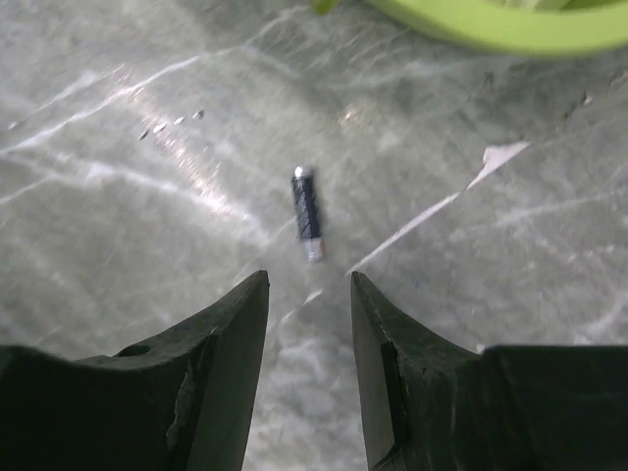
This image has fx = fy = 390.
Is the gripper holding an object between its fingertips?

No, there is nothing between the gripper's fingertips.

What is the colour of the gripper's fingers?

The gripper's fingers are black.

how far from the spot at column 307, row 213 are the gripper tips right now
Roughly is fine.

0.04 m

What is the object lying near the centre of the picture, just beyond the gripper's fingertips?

A small, dark cylindrical object with lighter ends

